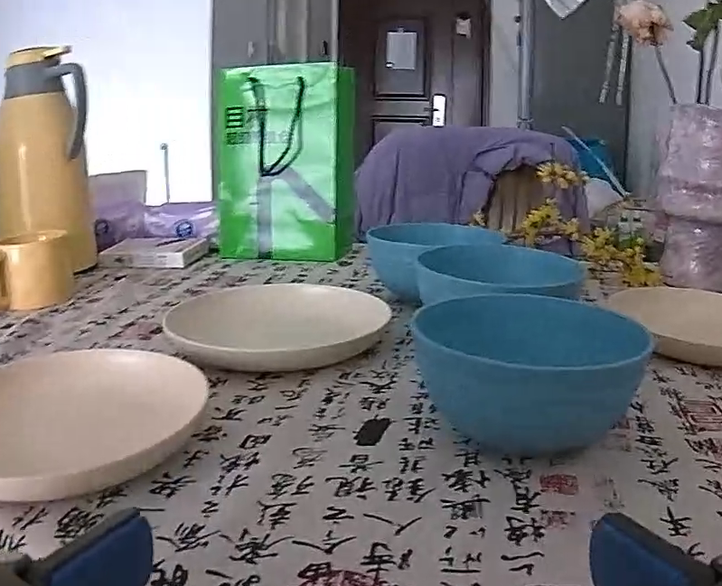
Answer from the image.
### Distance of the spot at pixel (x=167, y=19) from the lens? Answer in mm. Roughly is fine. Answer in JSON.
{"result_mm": 2983}

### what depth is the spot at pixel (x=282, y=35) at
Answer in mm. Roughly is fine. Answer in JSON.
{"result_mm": 4047}

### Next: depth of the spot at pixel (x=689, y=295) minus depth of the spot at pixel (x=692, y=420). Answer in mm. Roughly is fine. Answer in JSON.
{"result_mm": 243}

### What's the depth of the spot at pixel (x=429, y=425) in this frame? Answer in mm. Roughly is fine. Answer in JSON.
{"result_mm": 422}

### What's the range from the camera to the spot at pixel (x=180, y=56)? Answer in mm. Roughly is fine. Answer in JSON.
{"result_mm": 3023}

